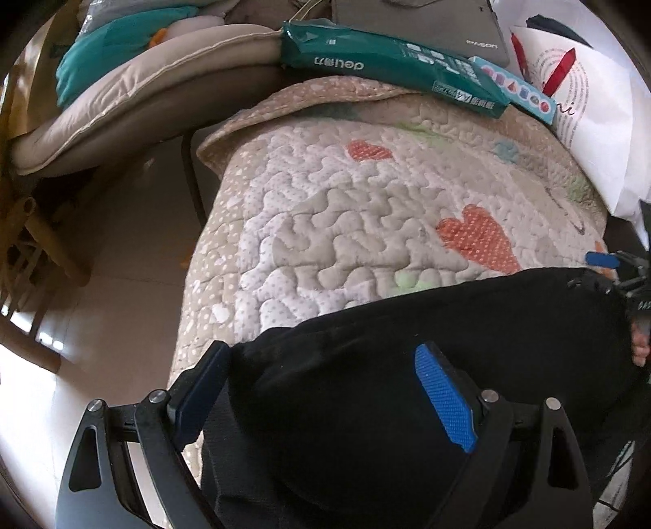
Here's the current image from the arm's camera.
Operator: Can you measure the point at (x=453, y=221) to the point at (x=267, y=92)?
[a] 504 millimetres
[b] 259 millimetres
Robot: b
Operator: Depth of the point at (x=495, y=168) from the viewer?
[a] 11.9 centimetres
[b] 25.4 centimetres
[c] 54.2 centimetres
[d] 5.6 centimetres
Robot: b
